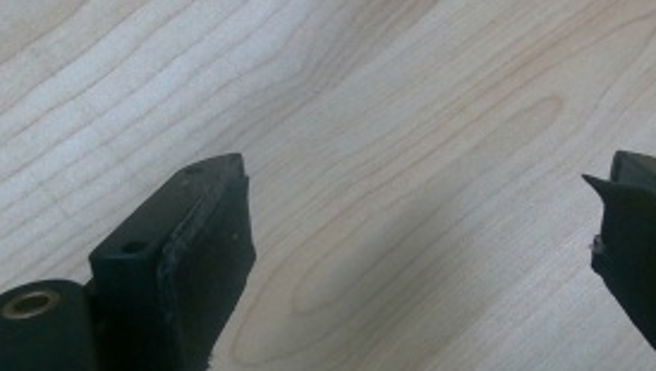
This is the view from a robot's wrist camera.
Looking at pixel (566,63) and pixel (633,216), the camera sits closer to pixel (633,216).
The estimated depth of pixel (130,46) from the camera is 6.5in.
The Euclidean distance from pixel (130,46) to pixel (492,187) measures 4.6in.
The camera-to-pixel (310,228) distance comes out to 6.1in.
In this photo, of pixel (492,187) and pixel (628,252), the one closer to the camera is pixel (628,252).
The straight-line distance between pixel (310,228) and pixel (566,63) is 3.8in.
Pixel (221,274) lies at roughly 3.7in from the camera.
